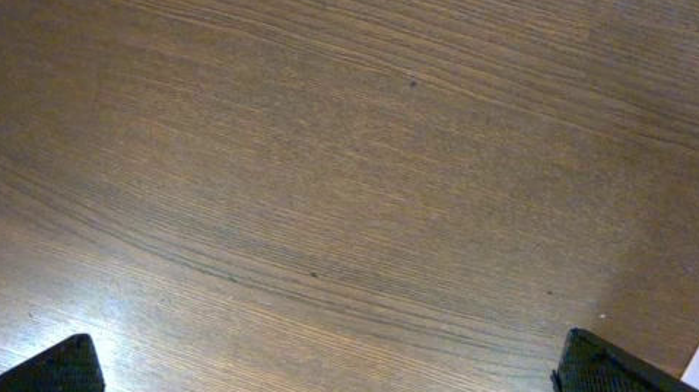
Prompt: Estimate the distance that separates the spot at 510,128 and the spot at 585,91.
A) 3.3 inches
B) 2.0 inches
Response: B

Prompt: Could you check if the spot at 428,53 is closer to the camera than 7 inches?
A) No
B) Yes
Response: A

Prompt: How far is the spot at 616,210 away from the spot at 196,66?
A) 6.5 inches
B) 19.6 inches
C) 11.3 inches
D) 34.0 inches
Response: C

